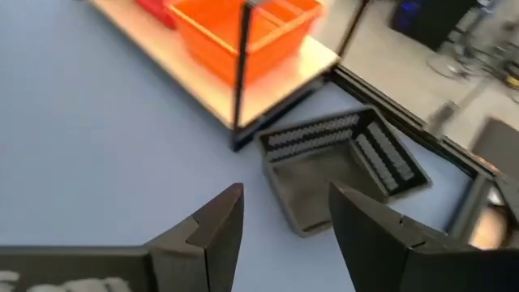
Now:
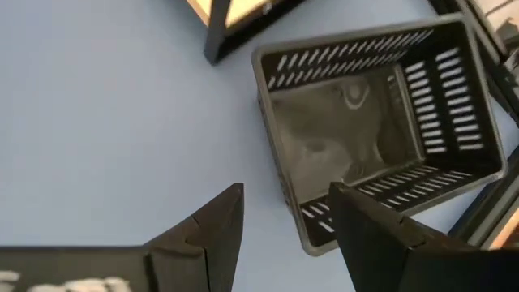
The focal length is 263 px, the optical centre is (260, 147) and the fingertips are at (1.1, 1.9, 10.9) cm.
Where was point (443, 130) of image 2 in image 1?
[391, 172]
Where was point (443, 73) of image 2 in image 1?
[376, 139]
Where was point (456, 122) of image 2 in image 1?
[395, 165]
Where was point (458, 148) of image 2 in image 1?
[404, 181]
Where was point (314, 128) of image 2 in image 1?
[303, 182]
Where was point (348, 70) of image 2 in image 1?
[318, 143]
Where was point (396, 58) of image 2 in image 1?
[349, 134]
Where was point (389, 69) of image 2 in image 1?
[347, 142]
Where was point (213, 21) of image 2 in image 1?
[234, 125]
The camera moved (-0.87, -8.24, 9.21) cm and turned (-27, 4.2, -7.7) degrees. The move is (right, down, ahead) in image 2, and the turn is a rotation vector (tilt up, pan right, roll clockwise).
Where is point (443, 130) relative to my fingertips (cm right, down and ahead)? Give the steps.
In image 1: (391, 172)
Lens distortion: small
Without the rotation = (391, 172) rotated by (27, -4.2, 7.7) degrees = (378, 62)
Shift in y = 62 - 130 = -68 px
Pixels from centre = 62 - 147 = -85 px
Depth = (focal length · move down - pixels from centre · move ahead) / shift = (263 · (-8.24) - (-85) · 9.21) / (-68) = (-2167.12 - (-782.85)) / (-68) = -1384.27 / (-68) = 20.4 cm
Right of the camera ≈ 14.4 cm
Down from the camera ≈ -1.3 cm
Offset = (right, down, depth) - fingertips = (14.4, -1.3, 20.4) - (1.1, 1.9, 10.9) = (13.3, -3.2, 9.5) cm
Between the fingers? no
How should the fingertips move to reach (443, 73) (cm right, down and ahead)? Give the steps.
In image 1: (376, 139)
Lens distortion: small
Without the rotation = (376, 139) rotated by (27, -4.2, 7.7) degrees = (375, 23)
Shift in x = 375 - 443 = -68 px
Pixels from centre = 375 - 260 = 115 px
Depth = (focal length · move right - pixels from centre · move ahead) / shift = (263 · (-0.87) - 115 · 9.21) / (-68) = (-228.81 - 1059.15) / (-68) = -1287.96 / (-68) = 18.9 cm
Right of the camera ≈ 13.3 cm
Down from the camera ≈ -5.4 cm
Offset = (right, down, depth) - fingertips = (13.3, -5.4, 18.9) - (1.1, 1.9, 10.9) = (12.2, -7.3, 8.0) cm
Between the fingers? no
